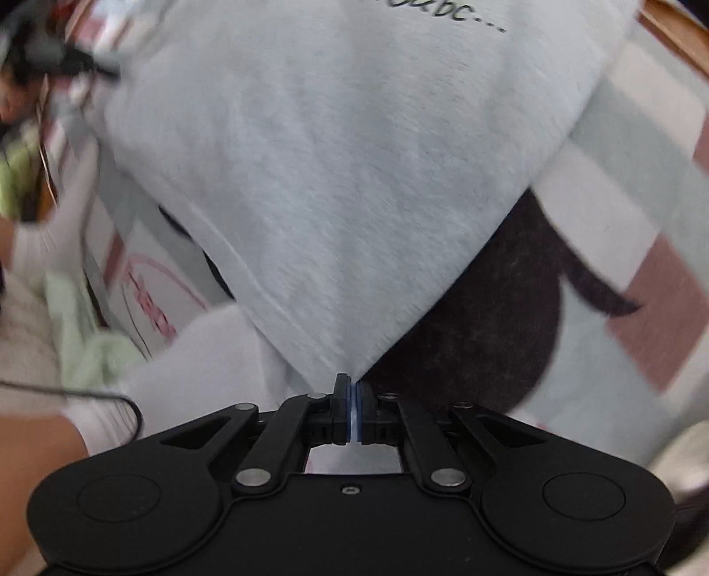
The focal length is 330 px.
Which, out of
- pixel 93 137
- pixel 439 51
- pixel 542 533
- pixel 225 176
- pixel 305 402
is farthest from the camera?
pixel 93 137

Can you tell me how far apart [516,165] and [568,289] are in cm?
6.0

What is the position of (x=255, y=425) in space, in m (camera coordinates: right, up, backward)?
(-0.025, -0.032, -0.083)

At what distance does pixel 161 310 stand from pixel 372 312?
0.180 m

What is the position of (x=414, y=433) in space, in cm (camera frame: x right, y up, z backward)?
(1.6, -3.0, -7.4)

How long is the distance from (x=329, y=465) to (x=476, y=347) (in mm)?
108

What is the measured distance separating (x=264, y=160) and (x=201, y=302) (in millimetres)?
107

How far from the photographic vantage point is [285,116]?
165 mm

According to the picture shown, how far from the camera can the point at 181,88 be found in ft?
0.649

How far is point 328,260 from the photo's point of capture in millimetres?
163

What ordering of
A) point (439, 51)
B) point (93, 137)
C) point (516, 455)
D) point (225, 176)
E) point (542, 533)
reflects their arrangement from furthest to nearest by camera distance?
point (93, 137)
point (225, 176)
point (439, 51)
point (516, 455)
point (542, 533)

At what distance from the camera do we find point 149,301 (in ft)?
0.801

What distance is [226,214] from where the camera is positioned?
0.187m

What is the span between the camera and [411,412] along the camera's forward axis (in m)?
0.086

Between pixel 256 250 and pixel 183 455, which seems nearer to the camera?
pixel 183 455

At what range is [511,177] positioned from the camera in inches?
4.88

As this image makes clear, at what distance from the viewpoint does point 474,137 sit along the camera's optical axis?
12.8 centimetres

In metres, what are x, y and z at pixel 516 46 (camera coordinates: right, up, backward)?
(0.083, 0.129, -0.109)

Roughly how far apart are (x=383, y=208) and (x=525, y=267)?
72mm

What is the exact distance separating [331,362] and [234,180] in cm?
12.1

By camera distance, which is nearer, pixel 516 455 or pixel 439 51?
pixel 516 455

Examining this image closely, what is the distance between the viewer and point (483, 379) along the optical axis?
147mm
